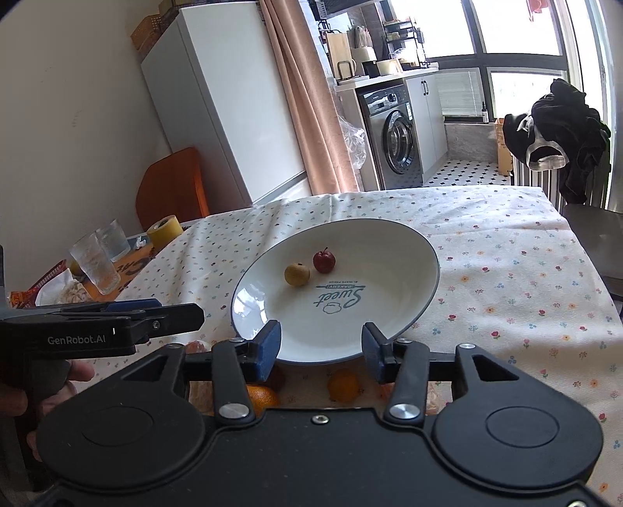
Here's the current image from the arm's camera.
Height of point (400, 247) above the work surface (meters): 0.024
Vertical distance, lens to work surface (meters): 0.206
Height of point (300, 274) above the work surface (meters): 0.021
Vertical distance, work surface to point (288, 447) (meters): 0.154
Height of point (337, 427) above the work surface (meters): 0.149
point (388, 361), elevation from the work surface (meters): 0.124
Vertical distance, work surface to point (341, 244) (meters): 0.019
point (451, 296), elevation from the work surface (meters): 0.000
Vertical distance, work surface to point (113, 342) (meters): 0.131
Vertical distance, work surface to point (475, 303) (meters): 0.000
